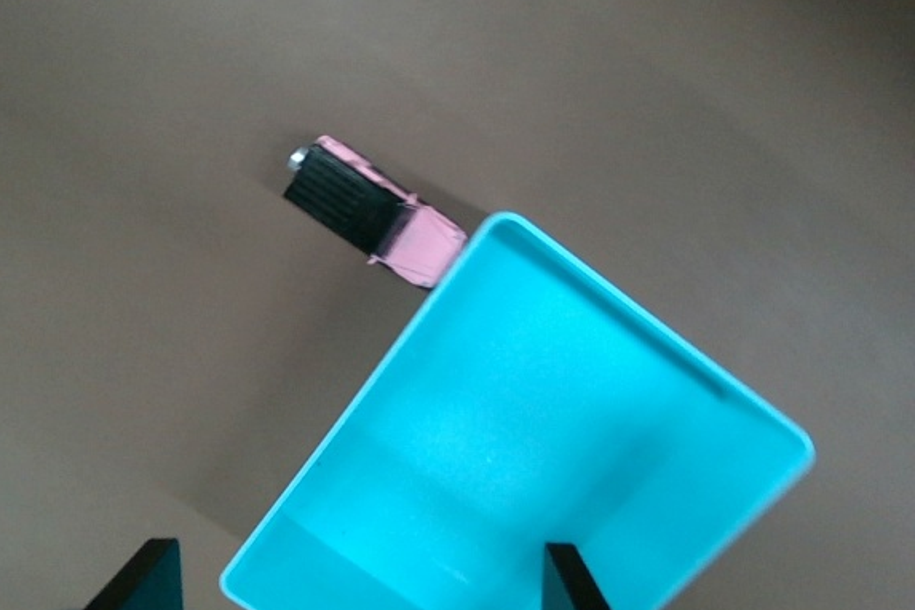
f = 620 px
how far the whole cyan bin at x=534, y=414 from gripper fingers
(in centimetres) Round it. 31 cm.
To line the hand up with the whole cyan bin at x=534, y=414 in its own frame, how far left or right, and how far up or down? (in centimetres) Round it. Right 11 cm; down 4 cm.
